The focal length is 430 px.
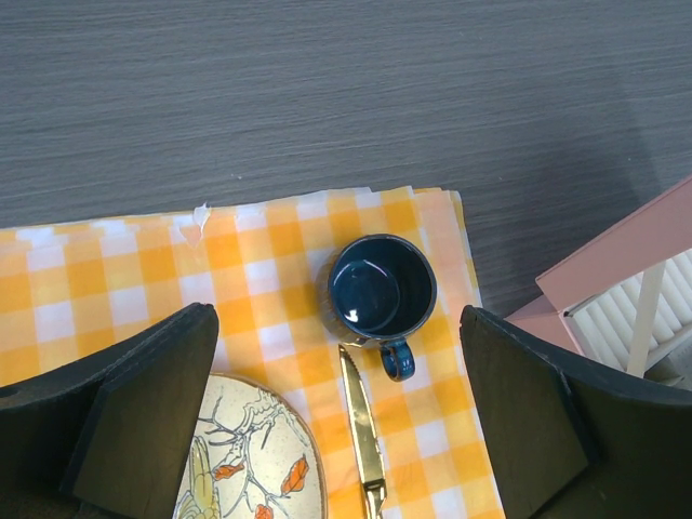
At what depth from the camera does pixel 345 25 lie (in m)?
0.404

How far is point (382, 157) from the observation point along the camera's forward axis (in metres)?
0.381

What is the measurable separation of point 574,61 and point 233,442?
0.496m

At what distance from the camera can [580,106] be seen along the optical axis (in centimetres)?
43.8

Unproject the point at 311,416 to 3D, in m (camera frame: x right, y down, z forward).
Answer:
(-0.026, 0.117, 0.319)

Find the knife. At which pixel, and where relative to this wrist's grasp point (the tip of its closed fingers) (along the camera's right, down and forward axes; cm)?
[362, 427], offset (1.5, 10.9, 17.5)

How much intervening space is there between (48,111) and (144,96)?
0.073 m

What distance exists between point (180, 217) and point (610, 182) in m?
0.410

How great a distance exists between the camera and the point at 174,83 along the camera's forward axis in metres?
0.358

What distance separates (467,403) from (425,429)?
4.1cm

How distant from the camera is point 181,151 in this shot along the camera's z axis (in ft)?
1.136

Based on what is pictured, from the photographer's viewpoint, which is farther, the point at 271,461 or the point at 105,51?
the point at 105,51

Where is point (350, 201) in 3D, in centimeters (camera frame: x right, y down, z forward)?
(0.3, -5.1, 36.1)

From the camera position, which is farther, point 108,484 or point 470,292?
point 470,292

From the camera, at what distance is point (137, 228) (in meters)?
0.324

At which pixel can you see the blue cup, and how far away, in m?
(381,290), 0.347 m

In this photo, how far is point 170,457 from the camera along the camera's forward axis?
0.109m

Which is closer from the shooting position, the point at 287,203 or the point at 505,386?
the point at 505,386

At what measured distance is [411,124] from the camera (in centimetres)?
39.4

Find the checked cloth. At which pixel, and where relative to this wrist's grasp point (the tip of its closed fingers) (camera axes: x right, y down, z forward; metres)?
[120, 281], offset (-0.165, -0.003, 0.165)
